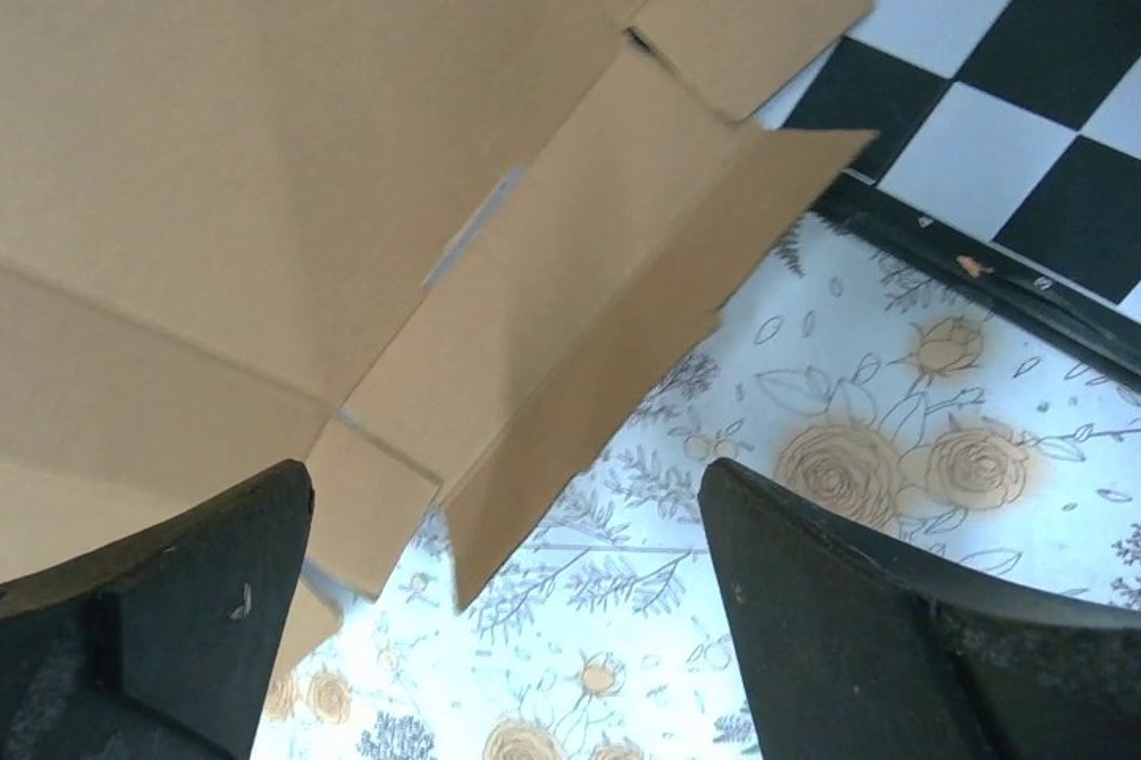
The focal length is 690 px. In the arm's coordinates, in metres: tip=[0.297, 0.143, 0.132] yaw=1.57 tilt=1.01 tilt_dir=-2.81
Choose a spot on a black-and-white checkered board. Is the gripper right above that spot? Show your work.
Black-and-white checkered board: pixel (1013, 91)
Going straight down, the gripper lands at: (664, 449)
Offset right in the image ≈ 0.111 m
Offset up in the image ≈ 0.105 m
Image right, in the arm's axes = (cos(yaw), sin(yaw)) = (cos(1.57), sin(1.57)) = (0.001, 1.000)
Image up, in the arm's axes = (-sin(yaw), cos(yaw)) = (-1.000, 0.001)
Move = offset right · image right + offset up · image up = 0.111 · (0.001, 1.000) + 0.105 · (-1.000, 0.001) = (-0.105, 0.111) m
New position = tip + move = (0.297, 0.143) + (-0.105, 0.111) = (0.192, 0.254) m
Length of the move = √((-0.105)² + 0.111²) = 0.153 m
Lined up (within 0.02 m)? 0.153 ≥ 0.02, so no
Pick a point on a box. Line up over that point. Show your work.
Box: pixel (336, 233)
Going straight down, the gripper lands at: (664, 449)
Offset right in the image ≈ -0.095 m
Offset up in the image ≈ 0.078 m
Image right, in the arm's axes = (cos(yaw), sin(yaw)) = (cos(1.57), sin(1.57)) = (0.001, 1.000)
Image up, in the arm's axes = (-sin(yaw), cos(yaw)) = (-1.000, 0.001)
Move = offset right · image right + offset up · image up = -0.095 · (0.001, 1.000) + 0.078 · (-1.000, 0.001) = (-0.078, -0.095) m
New position = tip + move = (0.297, 0.143) + (-0.078, -0.095) = (0.219, 0.048) m
Length of the move = √((-0.078)² + (-0.095)²) = 0.123 m
Lined up to begin with (within 0.02 m)? 0.123 ≥ 0.02, so no
